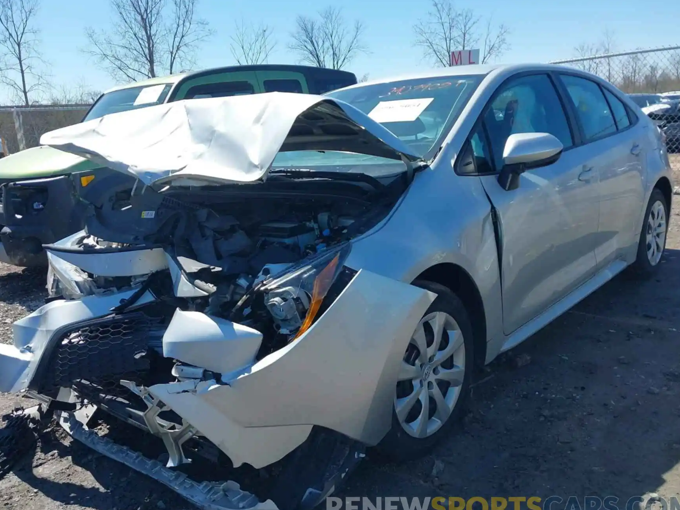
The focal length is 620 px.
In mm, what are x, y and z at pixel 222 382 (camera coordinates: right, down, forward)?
(-413, 444, 2153)

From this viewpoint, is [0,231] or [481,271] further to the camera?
[0,231]

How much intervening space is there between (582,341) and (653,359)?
45 centimetres

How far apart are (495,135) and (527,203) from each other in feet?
1.36

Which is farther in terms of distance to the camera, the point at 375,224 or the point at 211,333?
the point at 375,224

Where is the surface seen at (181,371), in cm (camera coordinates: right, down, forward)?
(-57, 42, 221)

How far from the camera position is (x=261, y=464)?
2256 millimetres

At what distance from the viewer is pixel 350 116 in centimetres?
271

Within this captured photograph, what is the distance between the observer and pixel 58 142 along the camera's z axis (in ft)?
10.4

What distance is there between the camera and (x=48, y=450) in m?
3.22

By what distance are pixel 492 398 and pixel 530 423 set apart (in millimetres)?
308

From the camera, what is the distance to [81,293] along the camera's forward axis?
2906 mm

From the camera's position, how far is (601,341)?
4.12 meters

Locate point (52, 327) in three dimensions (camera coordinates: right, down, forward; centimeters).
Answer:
(-121, 31, 258)

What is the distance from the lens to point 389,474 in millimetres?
2801

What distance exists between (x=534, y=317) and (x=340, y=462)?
5.54 ft

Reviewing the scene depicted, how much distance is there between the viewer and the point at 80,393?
2.61m

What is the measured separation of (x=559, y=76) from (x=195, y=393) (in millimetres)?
3301

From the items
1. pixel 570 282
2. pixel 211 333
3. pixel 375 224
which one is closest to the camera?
pixel 211 333

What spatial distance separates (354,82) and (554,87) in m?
4.80

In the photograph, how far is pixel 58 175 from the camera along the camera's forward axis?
573 centimetres

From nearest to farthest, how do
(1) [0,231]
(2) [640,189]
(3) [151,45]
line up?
(2) [640,189], (1) [0,231], (3) [151,45]

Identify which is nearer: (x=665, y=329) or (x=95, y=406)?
(x=95, y=406)
